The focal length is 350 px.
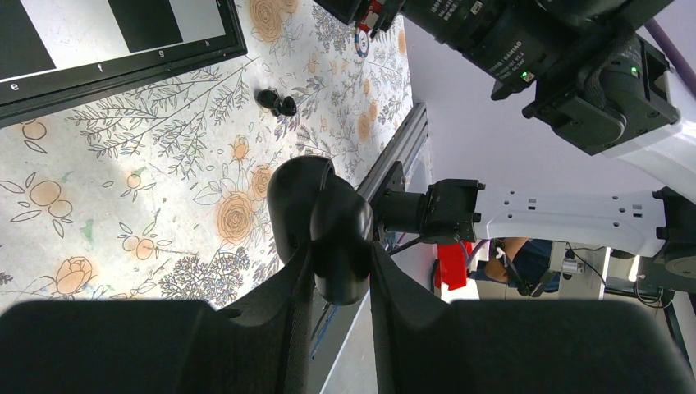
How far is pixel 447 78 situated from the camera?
2.322ft

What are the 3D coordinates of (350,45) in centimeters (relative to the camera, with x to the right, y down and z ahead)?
(0.0, -19.2, 43.5)

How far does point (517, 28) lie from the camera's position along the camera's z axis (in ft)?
0.726

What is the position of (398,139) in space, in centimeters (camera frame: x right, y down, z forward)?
(8.8, -11.2, 64.0)

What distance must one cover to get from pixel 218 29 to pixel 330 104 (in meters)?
0.186

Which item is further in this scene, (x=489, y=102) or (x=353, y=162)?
(x=489, y=102)

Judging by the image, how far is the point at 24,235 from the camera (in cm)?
16.1

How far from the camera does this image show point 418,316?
7.1 cm

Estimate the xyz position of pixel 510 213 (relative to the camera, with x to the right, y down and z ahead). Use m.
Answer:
(0.203, 0.016, 0.442)

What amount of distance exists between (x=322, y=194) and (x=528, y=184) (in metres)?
0.770

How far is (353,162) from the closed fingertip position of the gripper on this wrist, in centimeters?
32.4

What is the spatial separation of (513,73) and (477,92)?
500 millimetres

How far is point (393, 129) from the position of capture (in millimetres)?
596

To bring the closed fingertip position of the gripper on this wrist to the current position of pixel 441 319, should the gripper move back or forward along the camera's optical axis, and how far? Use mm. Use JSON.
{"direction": "back", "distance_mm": 108}

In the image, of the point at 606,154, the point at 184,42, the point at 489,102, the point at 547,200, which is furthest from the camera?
the point at 489,102

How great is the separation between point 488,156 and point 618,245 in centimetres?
40.6

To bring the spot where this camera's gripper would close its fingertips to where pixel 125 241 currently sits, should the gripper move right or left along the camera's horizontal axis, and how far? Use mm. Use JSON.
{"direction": "left", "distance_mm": 128}

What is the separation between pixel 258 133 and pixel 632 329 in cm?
29.3

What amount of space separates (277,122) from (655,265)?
0.443 meters

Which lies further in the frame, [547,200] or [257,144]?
[547,200]

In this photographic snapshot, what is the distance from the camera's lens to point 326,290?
13.8cm

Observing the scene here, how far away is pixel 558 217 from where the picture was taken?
419 mm

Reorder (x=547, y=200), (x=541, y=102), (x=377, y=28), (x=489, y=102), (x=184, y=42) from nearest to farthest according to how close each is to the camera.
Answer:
1. (x=184, y=42)
2. (x=377, y=28)
3. (x=541, y=102)
4. (x=547, y=200)
5. (x=489, y=102)

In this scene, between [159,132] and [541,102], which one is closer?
[159,132]

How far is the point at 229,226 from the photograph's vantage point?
0.276 meters

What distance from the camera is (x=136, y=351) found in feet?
0.101

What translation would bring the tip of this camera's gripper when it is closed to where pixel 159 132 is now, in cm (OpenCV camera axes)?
(-11.6, -6.1, 6.8)
